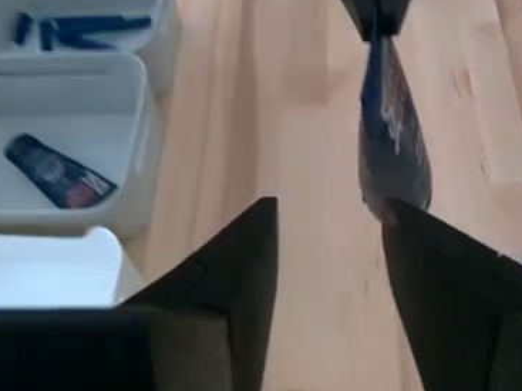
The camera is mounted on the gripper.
Depth estimate for the thin dark blue sachet at (393, 161), please. Round it. Answer in a sentence.
=> It's 14 cm away.
Is the gripper pointing at the thin dark blue sachet at (393, 161) tightly enough, meaning within 4 cm? (yes/no)
=> yes
